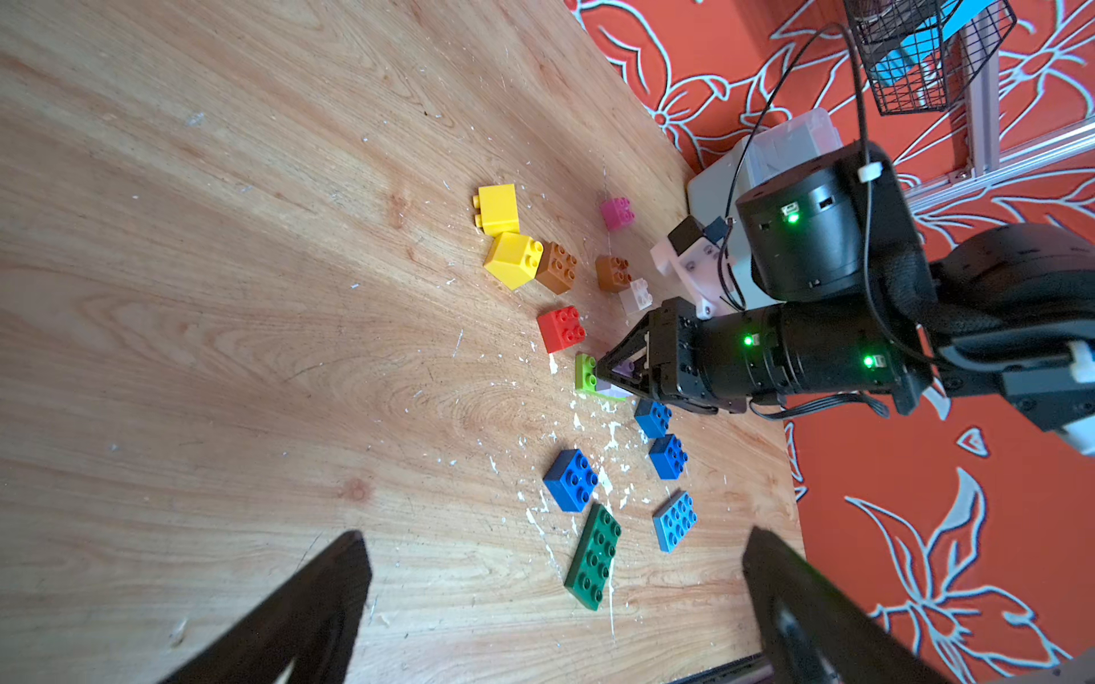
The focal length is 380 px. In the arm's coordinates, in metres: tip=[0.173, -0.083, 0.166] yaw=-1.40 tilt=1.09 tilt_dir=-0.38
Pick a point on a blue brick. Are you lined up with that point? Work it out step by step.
Blue brick: pixel (572, 478)
Where the gripper would land if lowered vertically: (340, 521)
Offset right in the picture: about 0.161 m
Offset up in the picture: about 0.023 m
Picture right, in the arm's axes = (cos(yaw), sin(yaw)) = (cos(-1.40), sin(-1.40)) = (0.170, -0.985)
Picture up, in the arm's axes = (-sin(yaw), cos(yaw)) = (0.985, 0.170)
Move = offset right * picture right + offset up * picture up = 0.161 * (0.170, -0.985) + 0.023 * (0.985, 0.170) = (0.050, -0.155) m
Goal = tip + move = (0.173, -0.083) + (0.050, -0.155) = (0.223, -0.238) m
Distance to move = sqrt(0.050^2 + (-0.155)^2) = 0.163 m
Lined up (within 0.02 m)? 0.163 >= 0.02, so no
